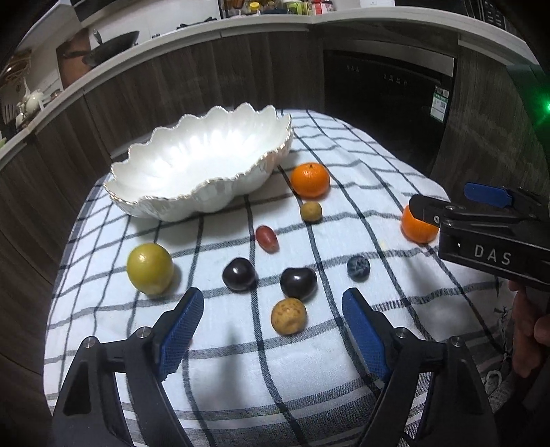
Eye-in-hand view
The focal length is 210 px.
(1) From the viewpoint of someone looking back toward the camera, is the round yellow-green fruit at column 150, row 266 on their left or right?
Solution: Right.
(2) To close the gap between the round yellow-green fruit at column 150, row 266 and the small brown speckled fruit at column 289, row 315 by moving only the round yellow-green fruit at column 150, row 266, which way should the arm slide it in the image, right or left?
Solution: Right.
